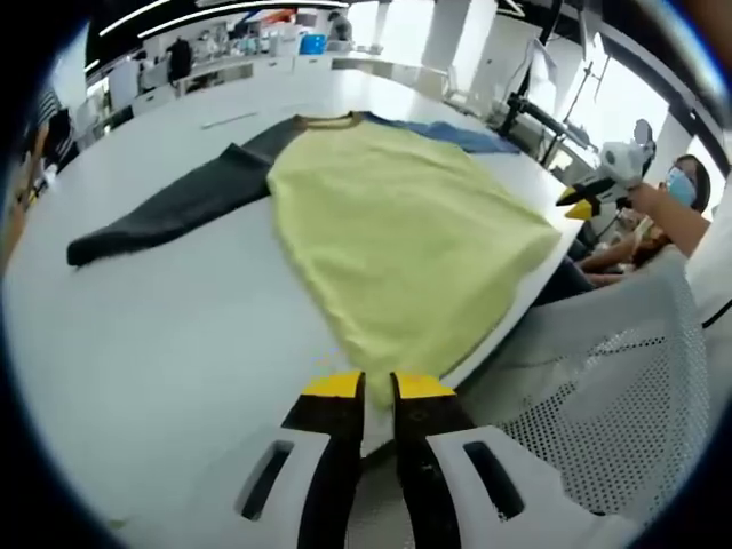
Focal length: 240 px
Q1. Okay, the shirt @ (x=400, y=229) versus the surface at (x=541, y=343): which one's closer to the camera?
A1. The surface at (x=541, y=343).

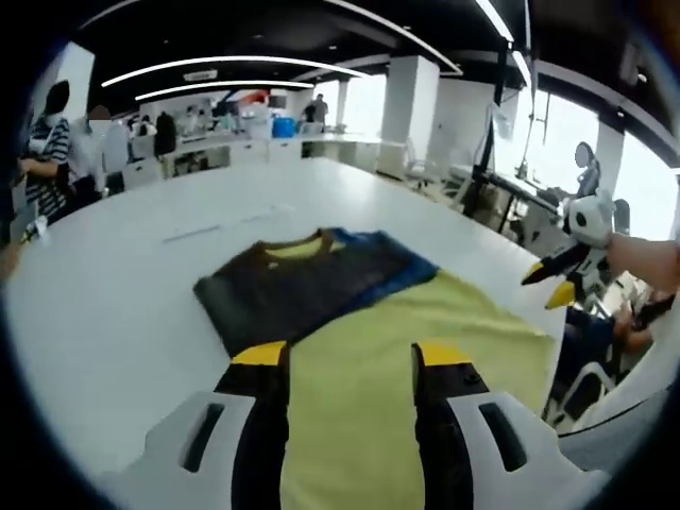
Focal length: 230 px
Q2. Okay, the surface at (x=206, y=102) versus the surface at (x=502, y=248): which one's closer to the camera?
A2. The surface at (x=502, y=248).

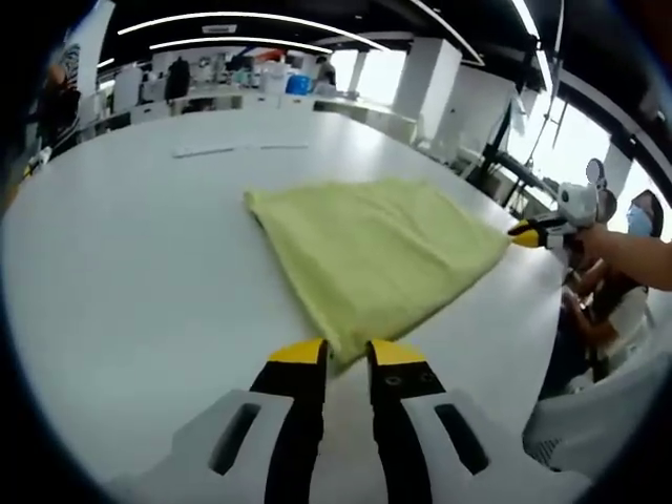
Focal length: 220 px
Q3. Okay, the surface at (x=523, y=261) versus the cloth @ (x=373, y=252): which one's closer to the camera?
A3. The cloth @ (x=373, y=252).

